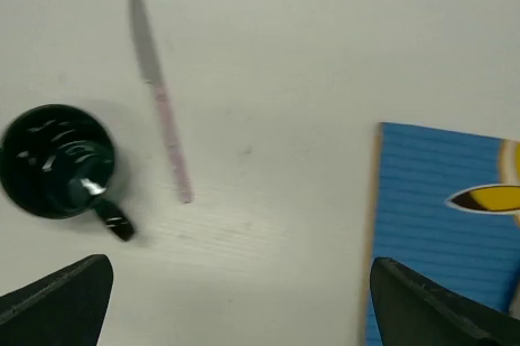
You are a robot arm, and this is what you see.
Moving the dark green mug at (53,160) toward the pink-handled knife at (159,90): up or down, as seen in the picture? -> up
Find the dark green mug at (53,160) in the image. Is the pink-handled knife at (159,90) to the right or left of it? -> right
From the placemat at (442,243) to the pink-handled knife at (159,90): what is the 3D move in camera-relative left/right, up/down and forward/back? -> 28.3 centimeters left, 15.1 centimeters up, 1.4 centimeters back
